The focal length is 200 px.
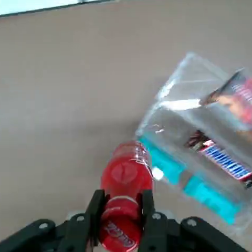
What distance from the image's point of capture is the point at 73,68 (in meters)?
0.496

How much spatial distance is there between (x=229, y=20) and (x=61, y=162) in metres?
0.506

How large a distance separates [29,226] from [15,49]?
53.5cm

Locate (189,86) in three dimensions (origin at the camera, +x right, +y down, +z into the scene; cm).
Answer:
(10.1, -6.3, 31.8)

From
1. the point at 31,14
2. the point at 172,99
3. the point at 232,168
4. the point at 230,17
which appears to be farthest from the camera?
the point at 31,14

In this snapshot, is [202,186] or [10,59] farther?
[10,59]

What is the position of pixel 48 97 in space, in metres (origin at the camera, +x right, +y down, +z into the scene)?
(-0.192, -0.071, 0.516)

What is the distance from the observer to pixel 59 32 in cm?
49.6

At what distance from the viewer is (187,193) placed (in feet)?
1.445

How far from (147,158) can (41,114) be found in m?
0.397

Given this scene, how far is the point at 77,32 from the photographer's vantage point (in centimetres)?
48.6

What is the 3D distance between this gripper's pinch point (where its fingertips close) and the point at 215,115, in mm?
217

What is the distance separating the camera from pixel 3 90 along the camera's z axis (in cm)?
54.0

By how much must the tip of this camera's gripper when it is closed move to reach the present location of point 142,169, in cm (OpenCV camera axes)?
(1.6, -1.7, 2.1)

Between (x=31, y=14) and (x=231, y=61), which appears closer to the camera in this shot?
(x=231, y=61)

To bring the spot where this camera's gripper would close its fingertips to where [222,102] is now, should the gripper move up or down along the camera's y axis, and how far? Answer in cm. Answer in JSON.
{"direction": "up", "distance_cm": 8.1}

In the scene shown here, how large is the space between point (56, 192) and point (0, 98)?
28.6 centimetres

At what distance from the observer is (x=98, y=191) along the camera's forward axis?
0.469ft

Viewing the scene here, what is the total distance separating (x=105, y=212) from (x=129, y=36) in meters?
0.425

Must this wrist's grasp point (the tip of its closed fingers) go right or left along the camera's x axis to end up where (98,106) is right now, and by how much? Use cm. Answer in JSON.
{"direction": "left", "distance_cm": 6.5}

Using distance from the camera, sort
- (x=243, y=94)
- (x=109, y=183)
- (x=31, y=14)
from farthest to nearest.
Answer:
(x=31, y=14), (x=243, y=94), (x=109, y=183)

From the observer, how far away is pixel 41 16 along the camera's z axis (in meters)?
0.502

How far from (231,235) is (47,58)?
1.982 ft

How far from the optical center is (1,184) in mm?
566

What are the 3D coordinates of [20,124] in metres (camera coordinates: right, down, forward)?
(-0.274, -0.005, 0.539)

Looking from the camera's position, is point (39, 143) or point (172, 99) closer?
point (172, 99)

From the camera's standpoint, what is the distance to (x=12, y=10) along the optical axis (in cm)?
50.8
